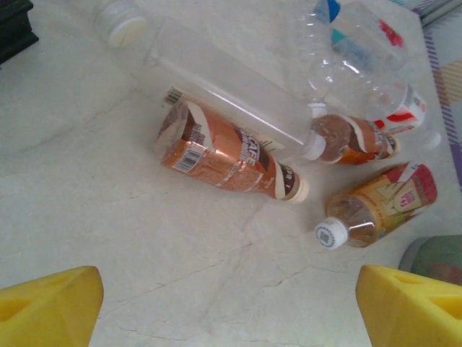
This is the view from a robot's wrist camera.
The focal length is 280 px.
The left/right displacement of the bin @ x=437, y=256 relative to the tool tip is two hundred eighty-three millimetres right.
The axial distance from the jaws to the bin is two hundred twenty-two millimetres.
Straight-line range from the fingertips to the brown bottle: one hundred forty-eight millimetres.
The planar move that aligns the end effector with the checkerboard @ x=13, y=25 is one hundred fifty-six millimetres left and eighty millimetres up.
